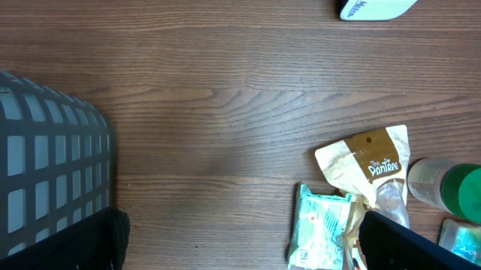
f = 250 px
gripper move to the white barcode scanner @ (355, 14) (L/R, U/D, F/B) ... right 15.4 centimeters, up 7.6 centimeters, forward 29.7 centimeters
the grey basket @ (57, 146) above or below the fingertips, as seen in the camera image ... above
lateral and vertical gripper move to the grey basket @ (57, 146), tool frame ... left 15.0 centimeters, down 2.3 centimeters
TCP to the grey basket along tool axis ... 10.2 centimeters
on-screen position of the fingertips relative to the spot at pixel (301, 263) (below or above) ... above
